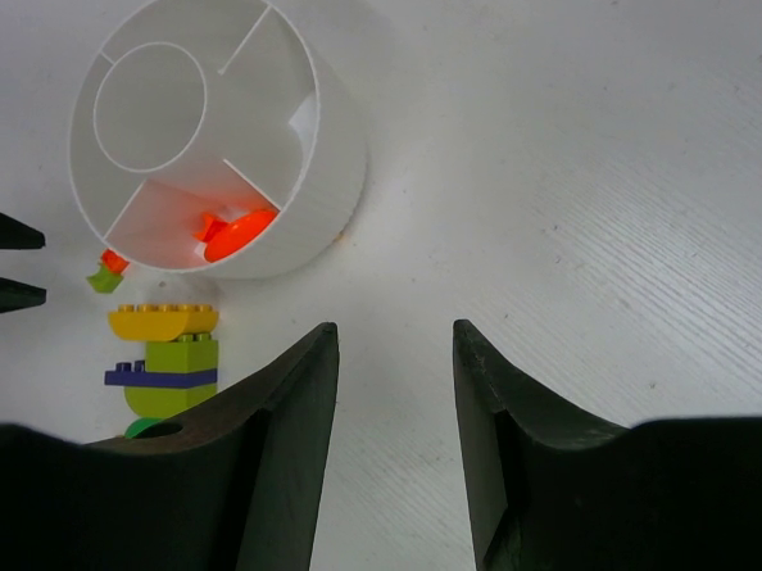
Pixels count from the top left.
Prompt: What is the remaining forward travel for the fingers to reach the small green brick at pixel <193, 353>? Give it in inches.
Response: roughly 3.3 inches

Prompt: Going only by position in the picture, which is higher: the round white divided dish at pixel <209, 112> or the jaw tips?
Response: the round white divided dish at pixel <209, 112>

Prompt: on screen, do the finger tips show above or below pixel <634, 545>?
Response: above

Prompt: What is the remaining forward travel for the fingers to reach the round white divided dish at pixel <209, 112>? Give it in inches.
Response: roughly 4.5 inches

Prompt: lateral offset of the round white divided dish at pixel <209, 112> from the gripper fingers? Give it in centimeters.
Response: left 8.4 centimeters

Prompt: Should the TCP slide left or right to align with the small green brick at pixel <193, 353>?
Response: left

